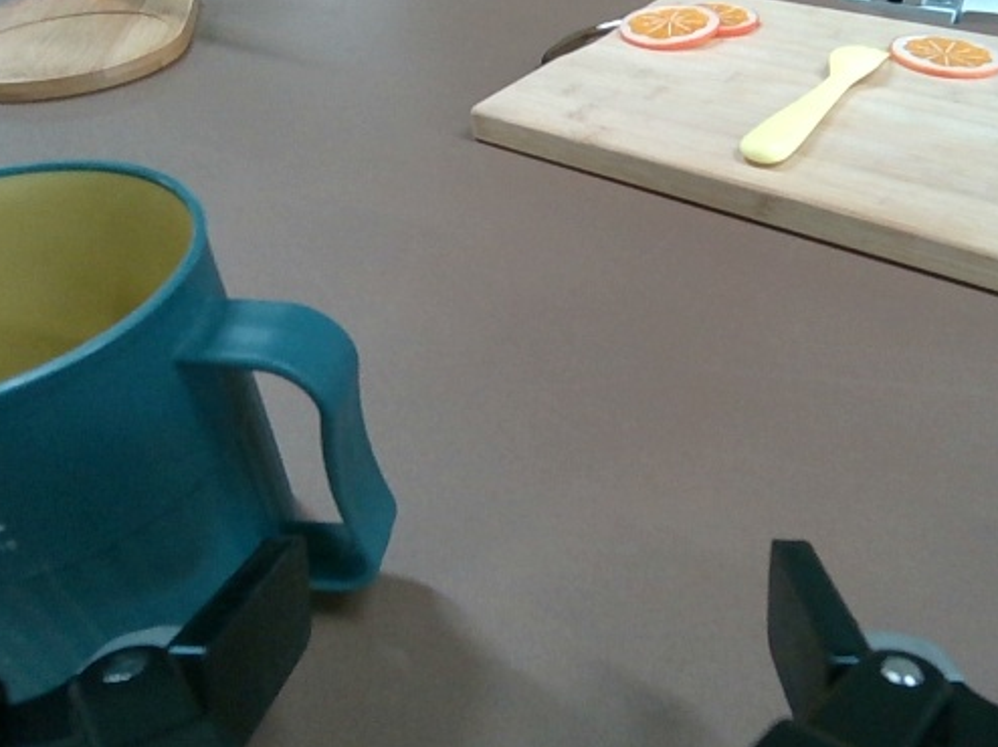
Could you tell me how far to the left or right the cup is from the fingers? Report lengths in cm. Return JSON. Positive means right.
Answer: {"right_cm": -7.3}
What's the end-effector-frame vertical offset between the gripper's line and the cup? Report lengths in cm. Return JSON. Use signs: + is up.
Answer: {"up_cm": 3.1}
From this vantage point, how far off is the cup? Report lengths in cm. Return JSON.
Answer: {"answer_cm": 13.6}
